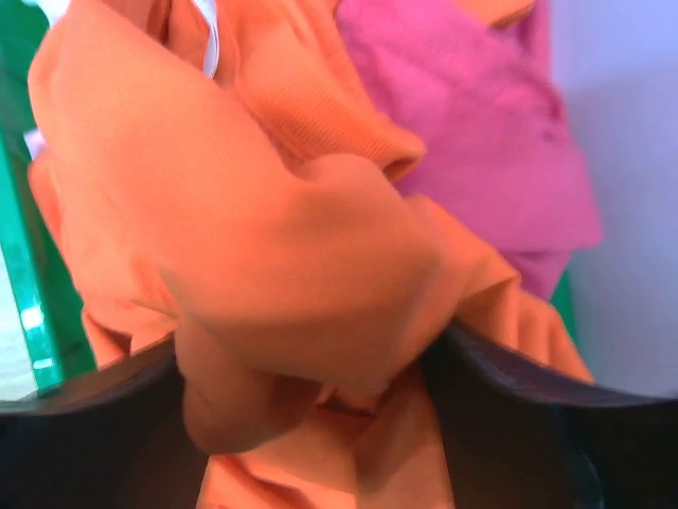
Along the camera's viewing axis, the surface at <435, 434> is 0.11 m out.
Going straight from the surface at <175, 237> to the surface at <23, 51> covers 0.18 m.
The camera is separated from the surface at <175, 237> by 0.08 m.
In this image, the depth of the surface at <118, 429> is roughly 0.07 m.
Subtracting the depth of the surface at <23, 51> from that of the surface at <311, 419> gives -0.08 m.
